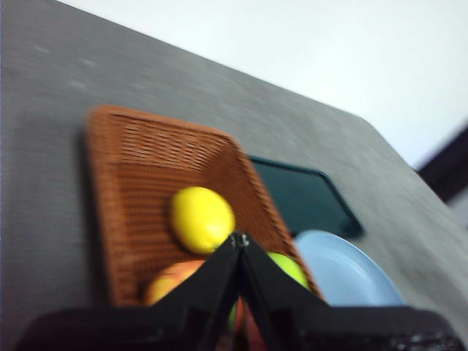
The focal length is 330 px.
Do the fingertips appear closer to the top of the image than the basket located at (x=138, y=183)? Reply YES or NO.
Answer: NO
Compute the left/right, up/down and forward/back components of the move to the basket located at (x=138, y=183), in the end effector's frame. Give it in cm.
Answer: left by 11.4 cm, down by 6.8 cm, forward by 23.4 cm
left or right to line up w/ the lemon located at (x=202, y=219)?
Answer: left
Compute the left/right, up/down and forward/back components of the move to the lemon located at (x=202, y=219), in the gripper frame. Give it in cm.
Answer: left by 3.5 cm, down by 7.9 cm, forward by 17.0 cm
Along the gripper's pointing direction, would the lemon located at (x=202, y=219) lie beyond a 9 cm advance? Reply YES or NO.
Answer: YES
